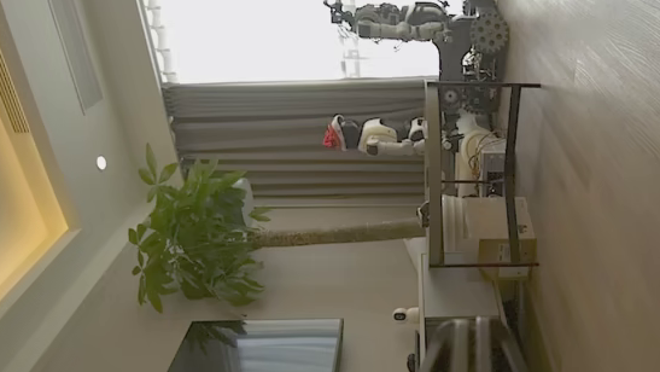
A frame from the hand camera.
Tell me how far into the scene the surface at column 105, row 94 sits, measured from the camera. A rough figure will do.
4.3 meters
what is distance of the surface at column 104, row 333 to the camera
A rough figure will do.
3.5 meters
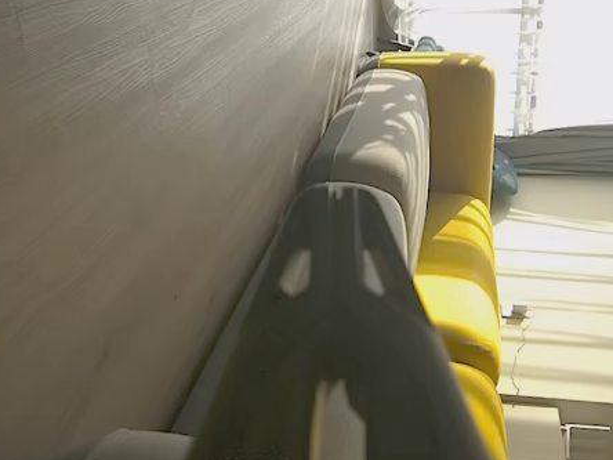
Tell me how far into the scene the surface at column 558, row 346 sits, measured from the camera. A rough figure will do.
2.6 meters
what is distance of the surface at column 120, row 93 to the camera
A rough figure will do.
1.0 meters
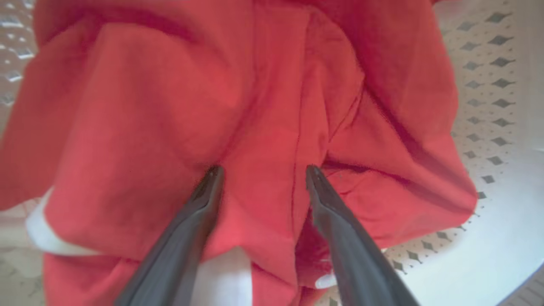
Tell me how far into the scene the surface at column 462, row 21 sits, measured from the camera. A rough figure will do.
0.2 meters
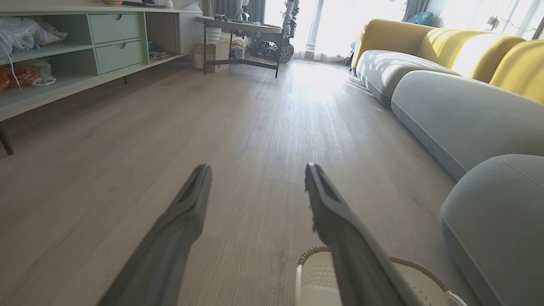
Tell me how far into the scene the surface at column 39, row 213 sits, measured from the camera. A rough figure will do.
0.6 meters
